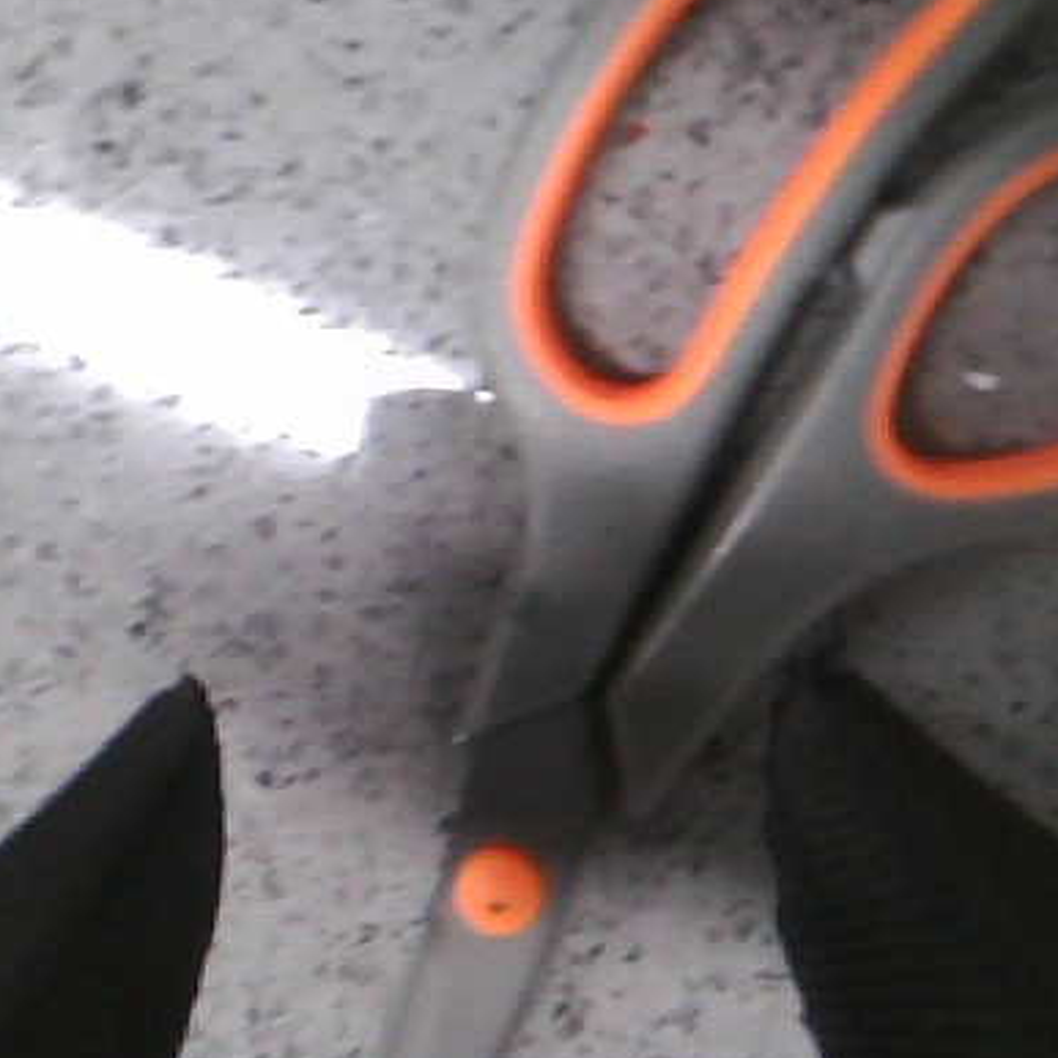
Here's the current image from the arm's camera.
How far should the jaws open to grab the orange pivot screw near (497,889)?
~11 mm
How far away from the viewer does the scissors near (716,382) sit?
~136 mm
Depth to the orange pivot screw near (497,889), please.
~146 mm
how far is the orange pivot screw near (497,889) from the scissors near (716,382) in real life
~60 mm
